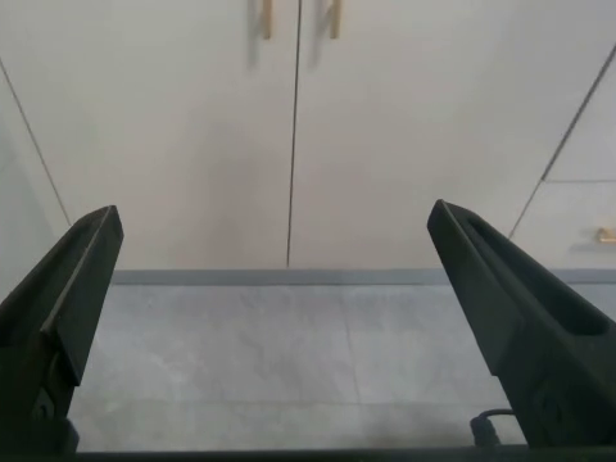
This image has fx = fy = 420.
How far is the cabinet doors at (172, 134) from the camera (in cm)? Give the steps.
Real span ≈ 34.7 cm
Edge pixels: (35, 134), (291, 134)
Span in pixels = 291 − 35 = 256 px
Depth = focal length × real span / span in pixels = 420 × 34.7 / 256 = 56.9 cm
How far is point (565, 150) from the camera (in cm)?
58.6
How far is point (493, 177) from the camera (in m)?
0.617
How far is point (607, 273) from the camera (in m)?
0.824
